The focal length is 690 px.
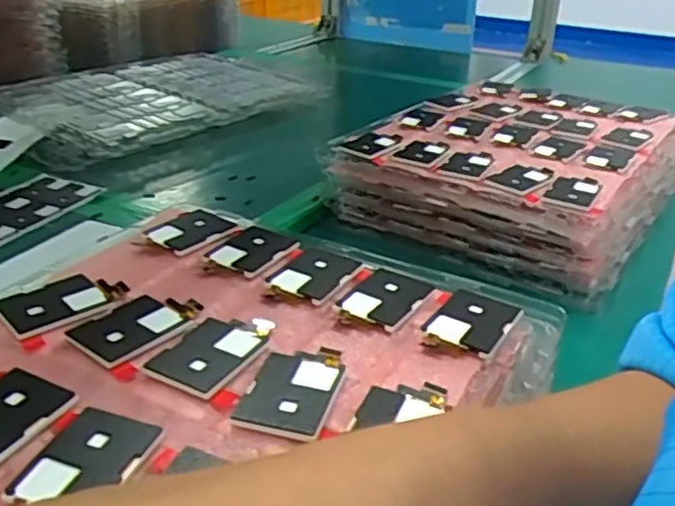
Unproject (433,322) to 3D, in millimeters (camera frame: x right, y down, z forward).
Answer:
(46, 33, 332)

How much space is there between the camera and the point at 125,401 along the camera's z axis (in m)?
0.283

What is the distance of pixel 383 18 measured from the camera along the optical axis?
52.73 inches

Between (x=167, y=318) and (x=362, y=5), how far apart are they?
1.160 metres

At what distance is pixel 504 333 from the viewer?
0.329m

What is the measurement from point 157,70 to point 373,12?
621 mm

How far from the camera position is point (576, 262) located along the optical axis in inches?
20.59

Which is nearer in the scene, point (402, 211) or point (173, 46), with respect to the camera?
point (402, 211)

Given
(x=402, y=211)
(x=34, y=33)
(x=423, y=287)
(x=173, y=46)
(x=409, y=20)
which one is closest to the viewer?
(x=423, y=287)

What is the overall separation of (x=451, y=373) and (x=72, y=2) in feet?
2.699

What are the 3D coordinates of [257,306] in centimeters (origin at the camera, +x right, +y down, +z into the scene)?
(-4.0, 2.7, 34.9)

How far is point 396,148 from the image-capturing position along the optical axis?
58.9cm

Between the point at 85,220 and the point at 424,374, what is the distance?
0.362 metres

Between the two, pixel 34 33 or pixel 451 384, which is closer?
pixel 451 384

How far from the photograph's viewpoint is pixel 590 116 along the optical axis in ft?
2.258

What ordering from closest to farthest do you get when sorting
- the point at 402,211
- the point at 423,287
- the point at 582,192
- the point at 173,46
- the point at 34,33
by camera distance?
the point at 423,287 → the point at 582,192 → the point at 402,211 → the point at 34,33 → the point at 173,46

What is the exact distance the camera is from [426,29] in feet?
4.354

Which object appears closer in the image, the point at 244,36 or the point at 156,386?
the point at 156,386

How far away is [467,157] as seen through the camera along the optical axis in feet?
1.873

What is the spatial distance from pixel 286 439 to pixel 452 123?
45.4 centimetres

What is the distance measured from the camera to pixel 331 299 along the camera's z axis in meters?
0.353

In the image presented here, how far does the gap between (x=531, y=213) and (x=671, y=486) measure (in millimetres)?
377

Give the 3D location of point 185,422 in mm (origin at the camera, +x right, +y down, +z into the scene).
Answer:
(-60, 68, 272)
